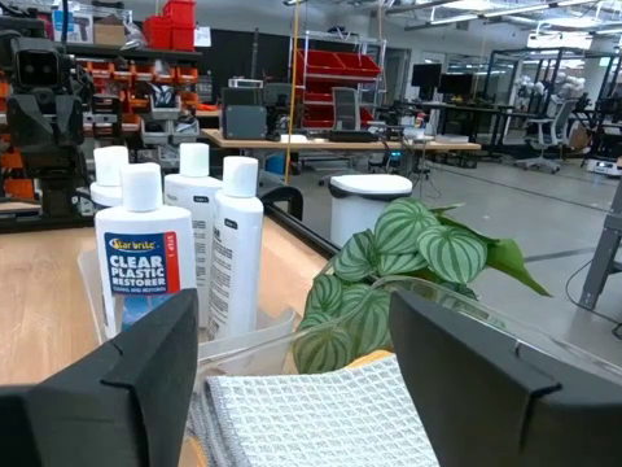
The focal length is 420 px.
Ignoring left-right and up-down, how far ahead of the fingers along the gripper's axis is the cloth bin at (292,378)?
10.0 cm.

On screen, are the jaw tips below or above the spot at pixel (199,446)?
Above.

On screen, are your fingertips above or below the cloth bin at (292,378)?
Above.

